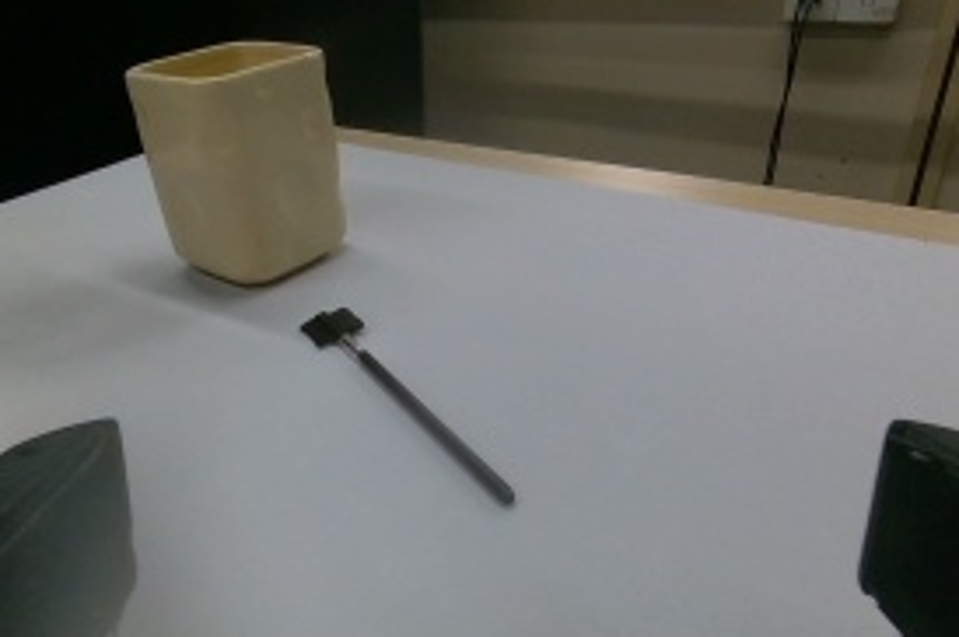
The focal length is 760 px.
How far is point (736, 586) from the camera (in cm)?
21.8
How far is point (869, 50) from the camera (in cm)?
124.8
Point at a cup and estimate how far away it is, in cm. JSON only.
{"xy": [232, 113], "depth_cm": 36.0}
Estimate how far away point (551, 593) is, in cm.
22.2
